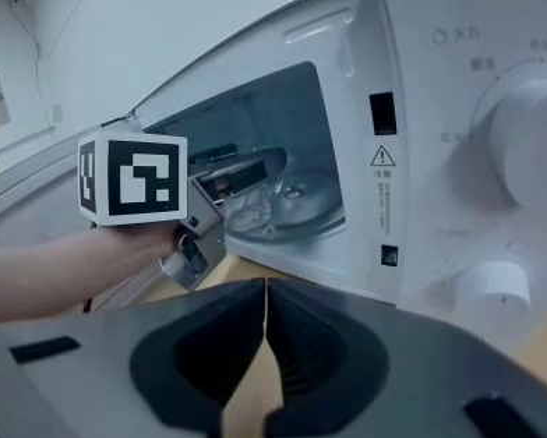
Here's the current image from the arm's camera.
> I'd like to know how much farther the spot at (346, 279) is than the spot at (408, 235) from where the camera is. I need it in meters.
approximately 0.111 meters
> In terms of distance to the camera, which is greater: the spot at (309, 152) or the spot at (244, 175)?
the spot at (309, 152)
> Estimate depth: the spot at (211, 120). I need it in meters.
approximately 0.370 meters
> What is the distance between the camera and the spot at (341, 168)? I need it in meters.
approximately 0.130 meters
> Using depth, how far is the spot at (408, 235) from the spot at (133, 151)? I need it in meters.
approximately 0.175 meters
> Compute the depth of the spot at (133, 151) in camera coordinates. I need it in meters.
approximately 0.123 meters
